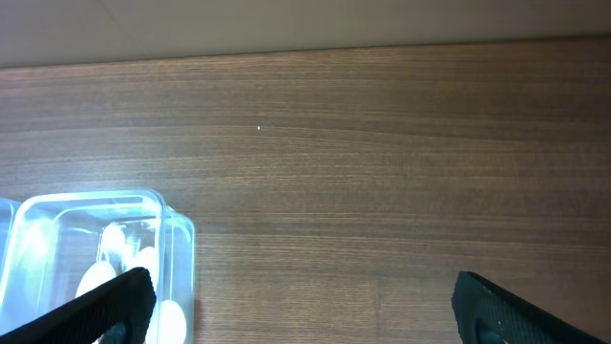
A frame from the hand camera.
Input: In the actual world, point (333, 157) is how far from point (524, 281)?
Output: approximately 0.241 meters
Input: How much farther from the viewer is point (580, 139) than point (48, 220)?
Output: approximately 0.076 meters
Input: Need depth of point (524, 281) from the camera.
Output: approximately 0.321 meters
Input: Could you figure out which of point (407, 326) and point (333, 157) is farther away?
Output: point (333, 157)
